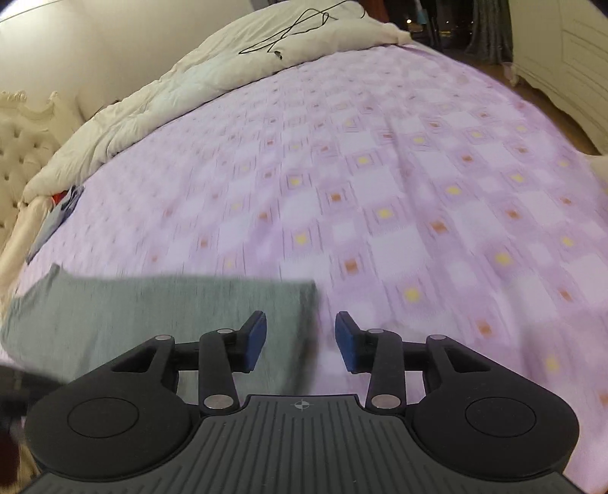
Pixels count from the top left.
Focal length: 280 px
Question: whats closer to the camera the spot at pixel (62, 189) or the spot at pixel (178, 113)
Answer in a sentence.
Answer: For the spot at pixel (62, 189) versus the spot at pixel (178, 113), closer to the camera is the spot at pixel (178, 113).

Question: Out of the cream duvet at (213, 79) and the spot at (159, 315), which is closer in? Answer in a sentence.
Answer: Out of the cream duvet at (213, 79) and the spot at (159, 315), closest to the camera is the spot at (159, 315).

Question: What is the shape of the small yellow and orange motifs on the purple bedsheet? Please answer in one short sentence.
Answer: The small yellow and orange motifs are square.

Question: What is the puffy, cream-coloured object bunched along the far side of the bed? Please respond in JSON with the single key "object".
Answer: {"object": "duvet"}

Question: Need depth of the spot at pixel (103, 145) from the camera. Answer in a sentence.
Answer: The spot at pixel (103, 145) is at a depth of 85.0 cm.

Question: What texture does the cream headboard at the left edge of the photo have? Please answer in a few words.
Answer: Padded and button-tufted

